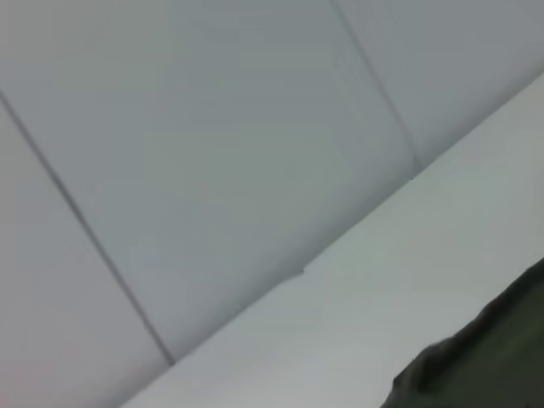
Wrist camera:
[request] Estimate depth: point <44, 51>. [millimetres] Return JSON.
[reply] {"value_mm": 814}
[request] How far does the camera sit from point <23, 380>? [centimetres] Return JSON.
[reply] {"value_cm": 80.5}
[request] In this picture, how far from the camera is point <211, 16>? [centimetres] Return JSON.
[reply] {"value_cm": 90.5}
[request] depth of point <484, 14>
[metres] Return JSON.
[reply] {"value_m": 1.092}
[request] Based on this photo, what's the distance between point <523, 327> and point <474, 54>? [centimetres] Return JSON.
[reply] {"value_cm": 59.5}
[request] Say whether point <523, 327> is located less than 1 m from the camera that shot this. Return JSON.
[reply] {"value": true}
